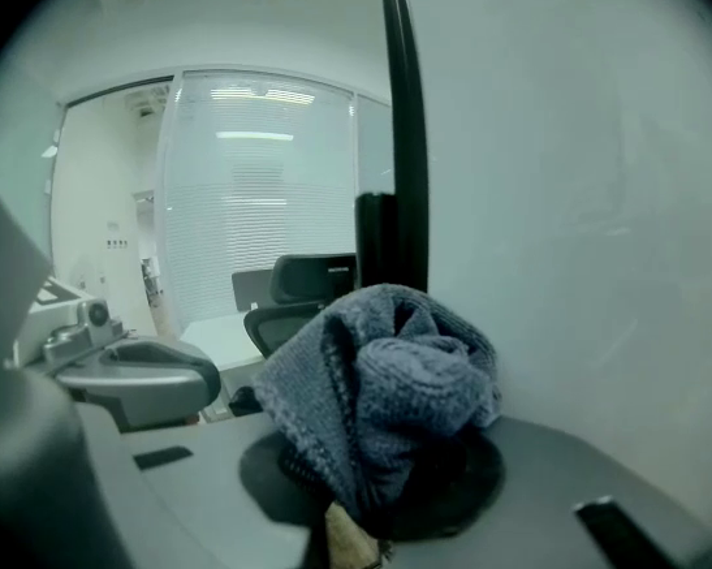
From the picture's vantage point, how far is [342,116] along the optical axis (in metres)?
1.256

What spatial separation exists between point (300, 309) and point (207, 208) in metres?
0.970

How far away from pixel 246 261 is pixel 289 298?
765 mm

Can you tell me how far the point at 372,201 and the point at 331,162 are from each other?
1439mm

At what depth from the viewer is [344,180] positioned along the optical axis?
1.352m

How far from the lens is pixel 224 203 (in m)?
1.029

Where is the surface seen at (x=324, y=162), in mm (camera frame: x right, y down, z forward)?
(-227, -855, 1264)

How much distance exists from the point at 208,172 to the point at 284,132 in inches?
21.24

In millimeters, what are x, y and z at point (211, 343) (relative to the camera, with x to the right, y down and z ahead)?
(-684, 264, 798)

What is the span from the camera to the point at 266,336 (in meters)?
0.582

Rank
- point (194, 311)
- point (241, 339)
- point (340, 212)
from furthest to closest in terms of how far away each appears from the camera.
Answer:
point (340, 212), point (194, 311), point (241, 339)

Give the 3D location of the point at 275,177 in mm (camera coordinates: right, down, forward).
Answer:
(-516, -677, 1139)

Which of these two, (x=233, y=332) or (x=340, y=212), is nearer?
(x=233, y=332)

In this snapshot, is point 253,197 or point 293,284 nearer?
point 293,284

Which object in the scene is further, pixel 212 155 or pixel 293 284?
pixel 212 155

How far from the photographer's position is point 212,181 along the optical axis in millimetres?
973

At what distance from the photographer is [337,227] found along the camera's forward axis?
1.380 m

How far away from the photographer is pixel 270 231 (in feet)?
3.871

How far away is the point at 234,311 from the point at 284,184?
86.3 centimetres

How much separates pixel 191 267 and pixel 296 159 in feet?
3.049

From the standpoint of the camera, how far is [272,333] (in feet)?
1.917

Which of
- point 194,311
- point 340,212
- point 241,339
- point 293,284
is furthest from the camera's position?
point 340,212

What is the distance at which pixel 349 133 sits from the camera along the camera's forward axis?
130.4 cm
